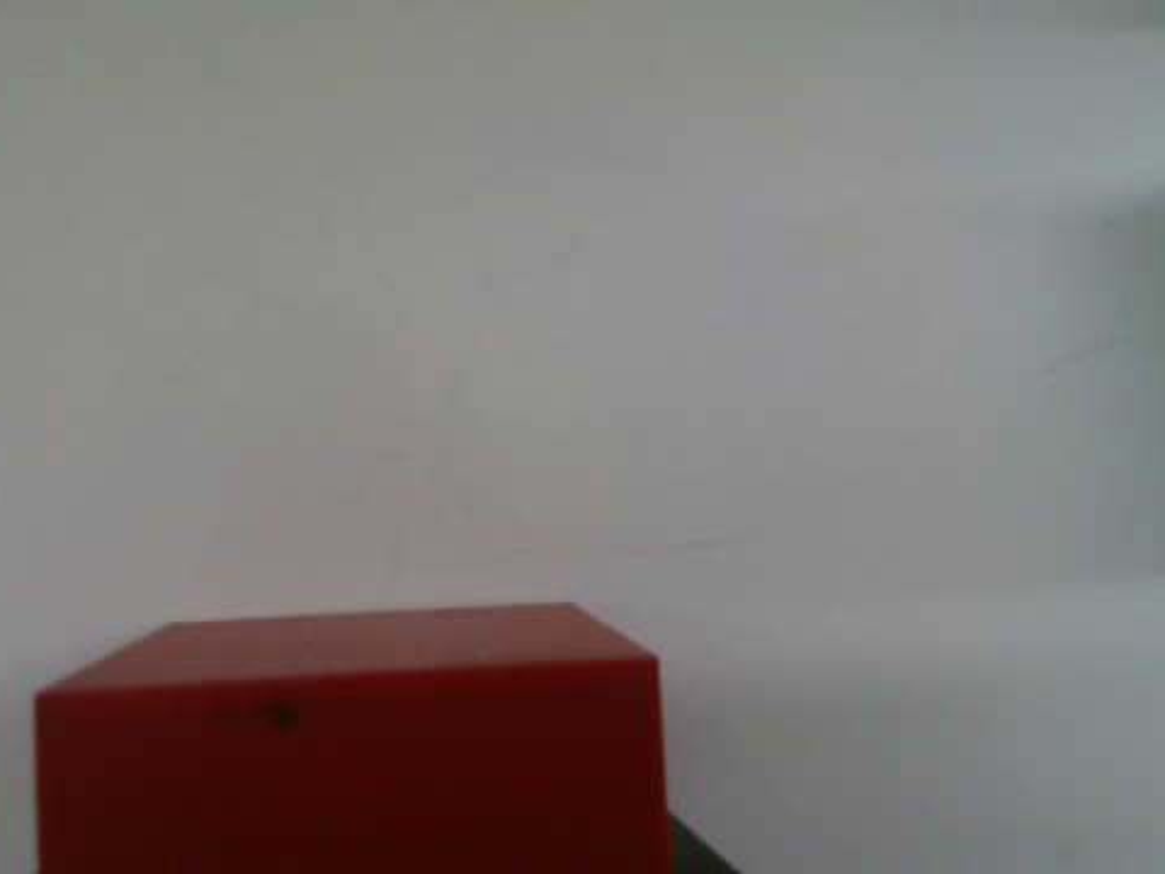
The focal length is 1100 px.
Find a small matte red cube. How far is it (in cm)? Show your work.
Pixel: (345, 744)
Edges: (35, 738), (661, 738)
Size in the image = 661 − 35 = 626 px
Actual size ≈ 4.8 cm
Depth = focal length × actual size ÷ size in the image = 1100 × 4.8 ÷ 626 = 8.4 cm
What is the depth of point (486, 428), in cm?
12.2
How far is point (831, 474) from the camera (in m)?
0.121
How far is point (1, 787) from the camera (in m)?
0.126
